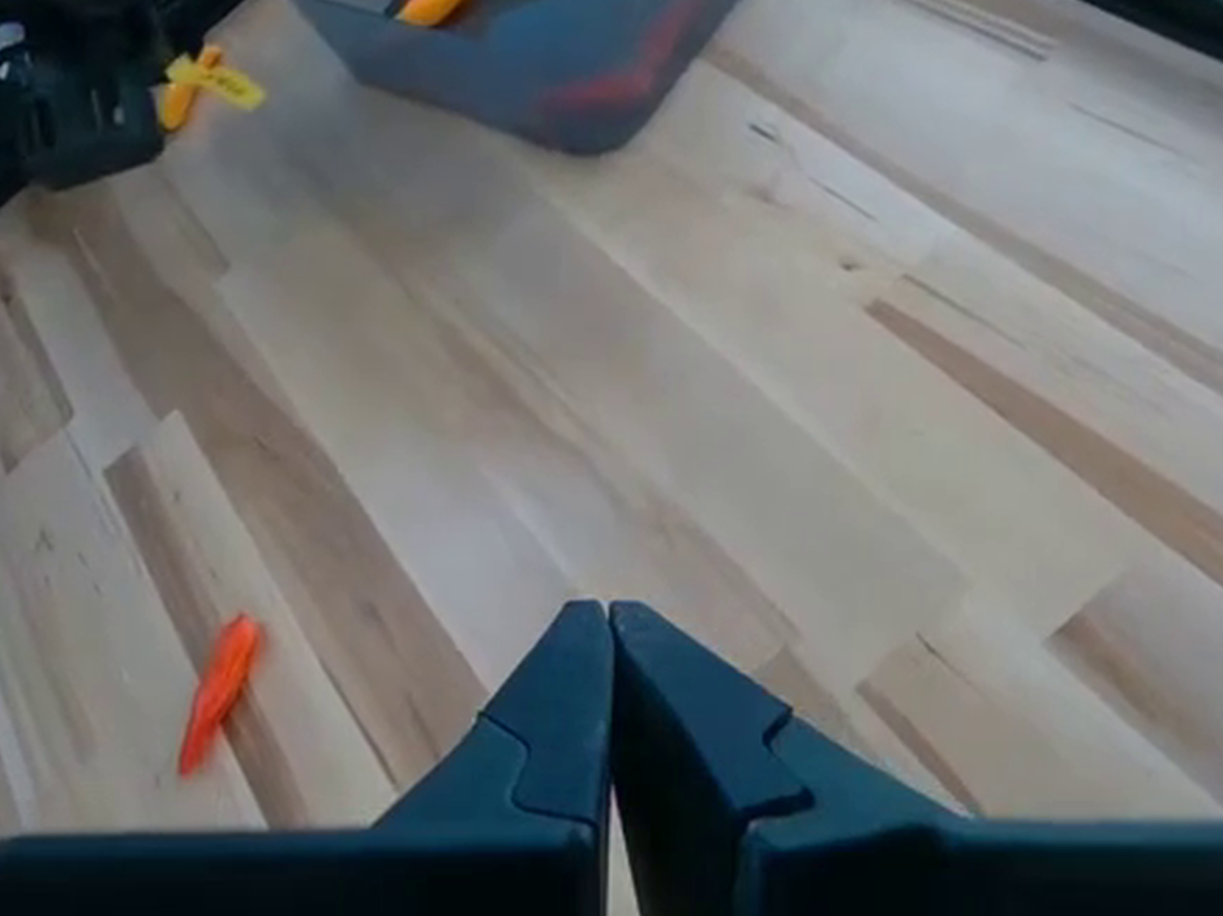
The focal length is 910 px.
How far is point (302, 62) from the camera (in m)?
0.47
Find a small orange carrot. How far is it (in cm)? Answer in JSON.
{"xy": [233, 649], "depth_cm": 33.3}
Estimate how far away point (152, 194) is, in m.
0.47
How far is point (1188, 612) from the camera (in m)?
0.24
